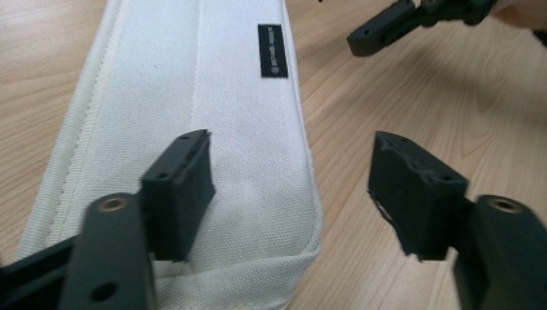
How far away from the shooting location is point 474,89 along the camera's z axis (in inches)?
10.85

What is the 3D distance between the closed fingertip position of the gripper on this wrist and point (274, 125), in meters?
0.019

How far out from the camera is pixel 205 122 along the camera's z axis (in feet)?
0.393

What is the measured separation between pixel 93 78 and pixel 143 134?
0.059m

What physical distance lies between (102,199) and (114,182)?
32mm

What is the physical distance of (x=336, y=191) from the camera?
6.76 inches

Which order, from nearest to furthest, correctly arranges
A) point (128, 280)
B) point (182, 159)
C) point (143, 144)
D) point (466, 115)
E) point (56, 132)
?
1. point (128, 280)
2. point (182, 159)
3. point (143, 144)
4. point (56, 132)
5. point (466, 115)

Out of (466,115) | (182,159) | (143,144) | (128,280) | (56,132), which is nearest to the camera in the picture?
(128,280)

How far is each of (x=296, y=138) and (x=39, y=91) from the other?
0.145 metres

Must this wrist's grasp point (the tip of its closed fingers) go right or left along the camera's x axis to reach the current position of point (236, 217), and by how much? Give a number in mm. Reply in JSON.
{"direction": "left", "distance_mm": 22}

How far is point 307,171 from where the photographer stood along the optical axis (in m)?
0.105

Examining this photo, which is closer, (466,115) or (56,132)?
(56,132)

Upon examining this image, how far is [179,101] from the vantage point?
128mm

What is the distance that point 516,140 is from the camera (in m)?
0.252

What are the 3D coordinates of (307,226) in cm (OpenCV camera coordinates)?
(1.2, 2.5, 9.6)

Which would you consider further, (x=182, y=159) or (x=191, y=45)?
(x=191, y=45)

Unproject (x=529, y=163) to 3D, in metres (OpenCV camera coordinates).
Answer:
(0.221, 0.007, 0.239)

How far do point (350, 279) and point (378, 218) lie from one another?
4.3 centimetres

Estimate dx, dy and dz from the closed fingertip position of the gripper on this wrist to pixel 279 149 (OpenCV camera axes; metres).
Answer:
(-0.008, -0.004, -0.001)

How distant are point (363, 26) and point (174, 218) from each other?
0.524 feet

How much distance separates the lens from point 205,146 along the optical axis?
0.297ft

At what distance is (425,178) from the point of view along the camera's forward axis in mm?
72

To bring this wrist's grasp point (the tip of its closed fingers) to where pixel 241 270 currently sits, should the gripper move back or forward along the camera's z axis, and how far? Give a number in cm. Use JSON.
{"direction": "back", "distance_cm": 2.3}

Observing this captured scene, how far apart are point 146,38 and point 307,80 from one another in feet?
0.373

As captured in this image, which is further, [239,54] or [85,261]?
[239,54]

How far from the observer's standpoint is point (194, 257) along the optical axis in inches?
3.48

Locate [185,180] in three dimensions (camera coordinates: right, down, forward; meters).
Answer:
(-0.023, 0.007, 0.074)
